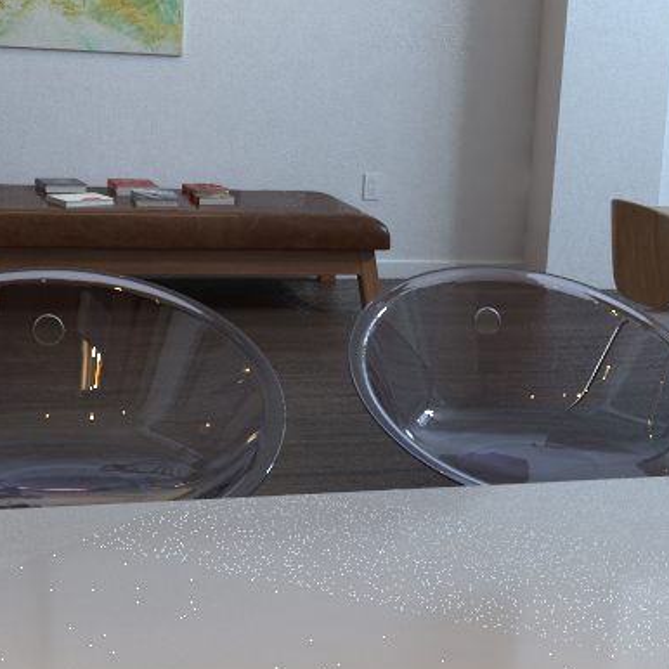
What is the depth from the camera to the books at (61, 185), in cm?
690.7
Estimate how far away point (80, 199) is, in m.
6.537
